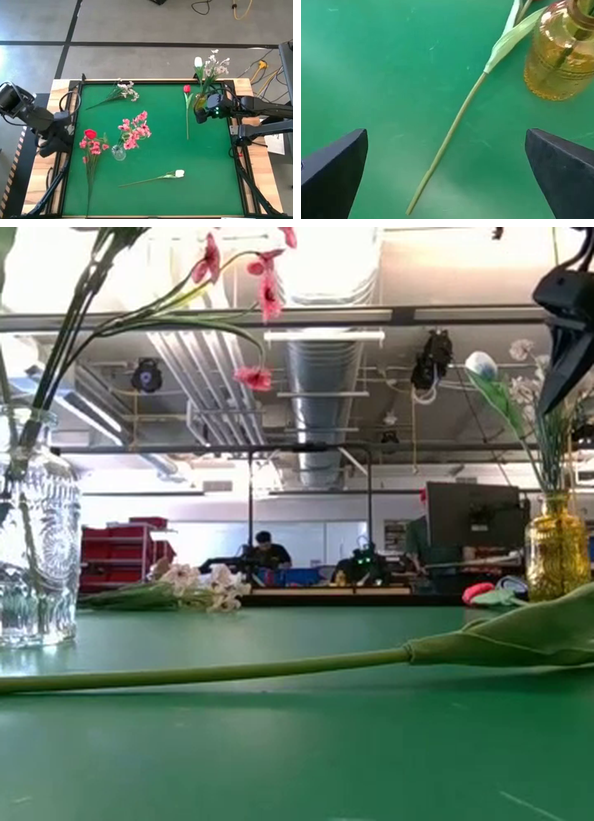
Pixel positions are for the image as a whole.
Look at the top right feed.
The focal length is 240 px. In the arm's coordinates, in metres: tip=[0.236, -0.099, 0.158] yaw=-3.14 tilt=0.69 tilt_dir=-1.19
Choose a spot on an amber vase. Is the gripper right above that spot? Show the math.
Amber vase: pixel (574, 42)
Spot straight below the gripper: (484, 156)
Error right in the picture ≈ 0.073 m
Error up in the picture ≈ 0.072 m
Picture right, in the arm's axes = (cos(yaw), sin(yaw)) = (cos(-3.14), sin(-3.14)) = (-1.000, -0.002)
Picture up, in the arm's axes = (-sin(yaw), cos(yaw)) = (0.002, -1.000)
Move = error right × picture right + error up × picture up = 0.073 × (-1.000, -0.002) + 0.072 × (0.002, -1.000) = (-0.073, -0.072) m
Target = tip + move = (0.236, -0.099) + (-0.073, -0.072) = (0.163, -0.171) m
Length of the move = √((-0.073)² + (-0.072)²) = 0.103 m
Lined up (within 0.02 m)? 0.103 ≥ 0.02, so no
